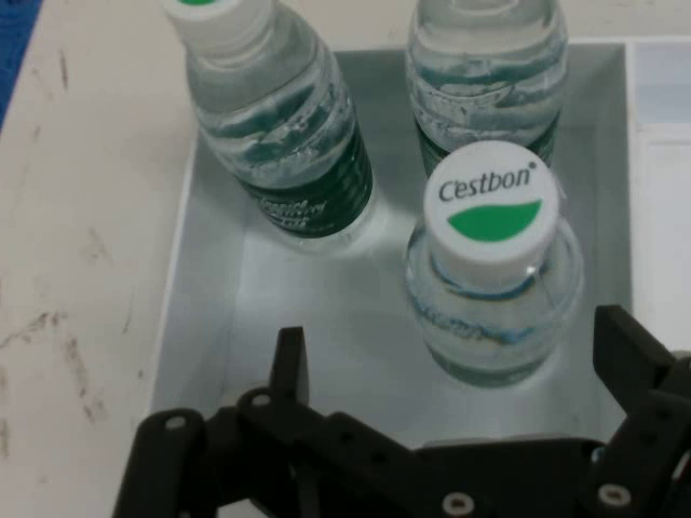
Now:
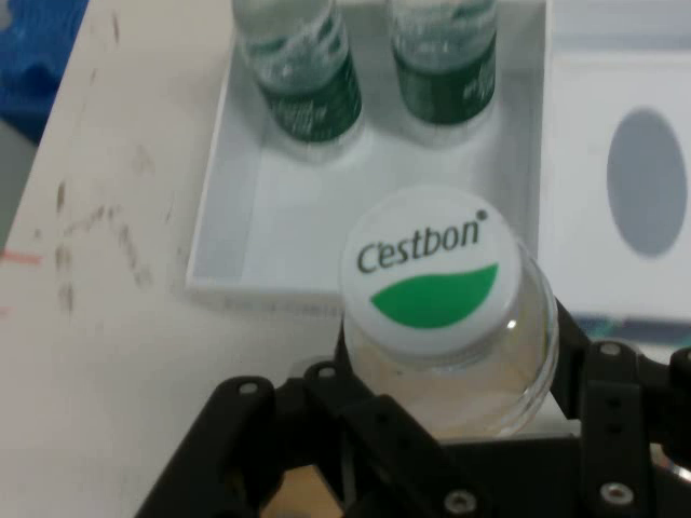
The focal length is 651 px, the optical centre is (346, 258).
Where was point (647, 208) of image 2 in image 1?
out of view
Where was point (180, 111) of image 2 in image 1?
[142, 183]
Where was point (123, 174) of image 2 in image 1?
[71, 267]
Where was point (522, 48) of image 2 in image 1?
[584, 101]
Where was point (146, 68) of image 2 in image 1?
[99, 127]
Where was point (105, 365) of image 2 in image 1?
out of view
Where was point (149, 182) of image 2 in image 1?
[103, 278]
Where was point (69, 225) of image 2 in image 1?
[4, 335]
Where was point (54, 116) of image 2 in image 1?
out of view
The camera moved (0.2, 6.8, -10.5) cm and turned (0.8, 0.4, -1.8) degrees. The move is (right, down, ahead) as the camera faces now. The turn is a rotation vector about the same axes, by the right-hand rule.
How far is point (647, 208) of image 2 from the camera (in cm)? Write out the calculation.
In image 1: out of view, so can't triangulate
Depth by eye ≈ 34.2 cm
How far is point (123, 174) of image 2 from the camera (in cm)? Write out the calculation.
In image 1: (71, 267)
Lens distortion: small
With the camera's turn undone = (71, 267) rotated by (-0.8, -0.4, 1.8) degrees = (65, 267)
Shift in y = 267 − 174 = 93 px
Pixels from centre = 267 − 258 = 9 px
Depth = (focal length × move down − pixels from centre × move ahead) ÷ shift = (651 × 6.8 − 9 × (-10.5)) ÷ 93 = (4426.8 − (-94.5)) ÷ 93 = 4521.3 ÷ 93 = 48.6 cm
